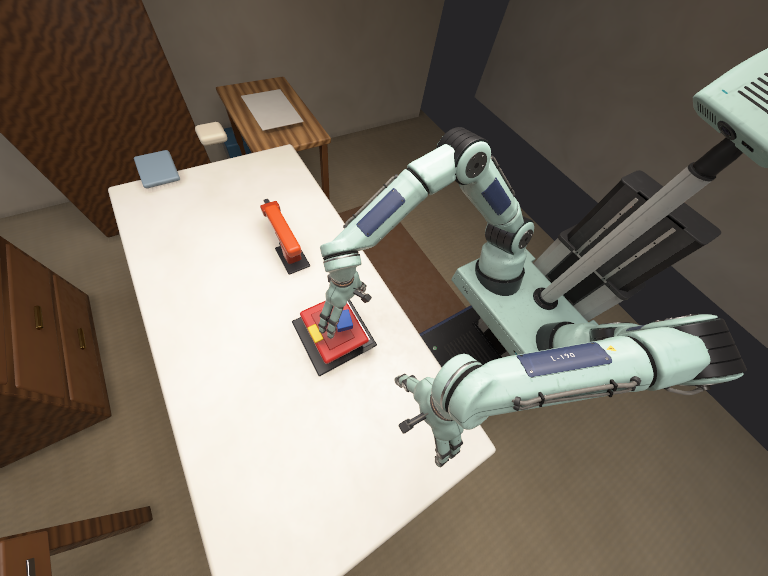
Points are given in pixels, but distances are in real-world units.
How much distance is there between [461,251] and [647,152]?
1.620 m

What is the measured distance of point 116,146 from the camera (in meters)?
1.607

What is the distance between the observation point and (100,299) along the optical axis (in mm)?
1767

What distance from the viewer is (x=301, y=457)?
86.4 centimetres

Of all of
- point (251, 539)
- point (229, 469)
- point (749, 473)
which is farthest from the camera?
point (749, 473)

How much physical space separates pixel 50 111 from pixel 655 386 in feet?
7.543

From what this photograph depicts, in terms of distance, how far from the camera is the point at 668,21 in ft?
6.463

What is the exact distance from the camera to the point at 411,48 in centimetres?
249.6

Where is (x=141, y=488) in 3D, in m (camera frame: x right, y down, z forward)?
(-1.085, 0.897, 1.364)

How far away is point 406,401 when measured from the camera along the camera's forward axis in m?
0.976

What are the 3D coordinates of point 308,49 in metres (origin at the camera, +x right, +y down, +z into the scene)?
(-0.523, -1.651, 2.110)

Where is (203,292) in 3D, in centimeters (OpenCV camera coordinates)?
(-63.7, 1.6, 107.6)

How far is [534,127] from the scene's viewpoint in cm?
299.7

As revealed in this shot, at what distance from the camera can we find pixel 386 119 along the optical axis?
115.24 inches

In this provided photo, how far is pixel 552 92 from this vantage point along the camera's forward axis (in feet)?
8.959

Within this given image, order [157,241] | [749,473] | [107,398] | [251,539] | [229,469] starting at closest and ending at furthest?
[251,539] → [229,469] → [157,241] → [107,398] → [749,473]

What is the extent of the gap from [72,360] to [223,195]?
3.350 feet

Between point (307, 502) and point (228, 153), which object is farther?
point (228, 153)

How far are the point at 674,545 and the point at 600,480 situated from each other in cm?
40.1

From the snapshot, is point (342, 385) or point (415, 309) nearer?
point (342, 385)

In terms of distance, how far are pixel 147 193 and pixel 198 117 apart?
1164 millimetres

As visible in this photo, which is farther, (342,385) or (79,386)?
(79,386)

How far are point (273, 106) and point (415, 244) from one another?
1.242 m
